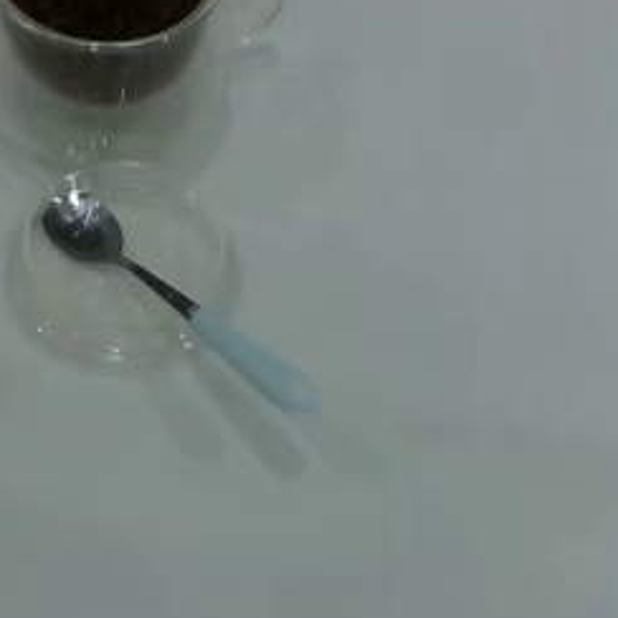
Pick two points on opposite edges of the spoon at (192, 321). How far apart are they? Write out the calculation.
Real size: about 12.5 cm
Opposite edges: (50, 199), (294, 409)
Size in the image = sqrt((294 - 50)^2 + (409 - 199)^2) = 322 px
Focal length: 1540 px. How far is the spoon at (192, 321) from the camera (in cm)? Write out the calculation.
Distance = focal length * real size / size in the image = 1540 * 12.5 / 322 = 59.8 cm
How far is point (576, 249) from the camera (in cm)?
59.0
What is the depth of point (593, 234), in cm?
59.4
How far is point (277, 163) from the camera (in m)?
0.605
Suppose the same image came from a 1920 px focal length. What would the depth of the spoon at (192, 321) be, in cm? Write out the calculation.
Distance = focal length * real size / size in the image = 1920 * 12.5 / 322 = 74.5 cm
